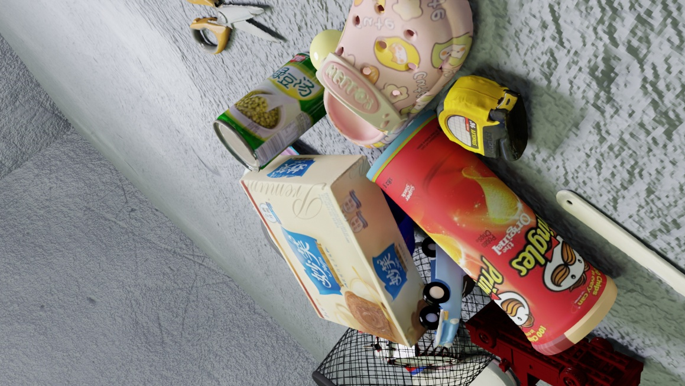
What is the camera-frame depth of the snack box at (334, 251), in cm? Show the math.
Edges: (306, 155), (405, 345)
Actual size across the line of sight ≈ 22.8 cm
Apparent size = sqrt((405 - 306)^2 + (345 - 155)^2) = 214 px
Focal length ≈ 540 px
Distance from the camera = focal length * actual size / apparent size = 540 * 22.8 / 214 = 57.5 cm
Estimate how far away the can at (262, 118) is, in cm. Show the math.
Edges: (222, 143), (315, 70)
Actual size across the line of sight ≈ 12.1 cm
Apparent size = sqrt((315 - 222)^2 + (143 - 70)^2) = 118 px
Distance from the camera = focal length * actual size / apparent size = 540 * 12.1 / 118 = 55.4 cm
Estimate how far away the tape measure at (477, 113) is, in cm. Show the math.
Edges: (437, 118), (527, 118)
Actual size across the line of sight ≈ 6.6 cm
Apparent size = 527 - 437 = 90 px
Distance from the camera = focal length * actual size / apparent size = 540 * 6.6 / 90 = 39.6 cm
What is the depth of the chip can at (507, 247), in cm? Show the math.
Edges: (397, 137), (591, 331)
Actual size across the line of sight ≈ 23.5 cm
Apparent size = sqrt((591 - 397)^2 + (331 - 137)^2) = 274 px
Distance from the camera = focal length * actual size / apparent size = 540 * 23.5 / 274 = 46.3 cm
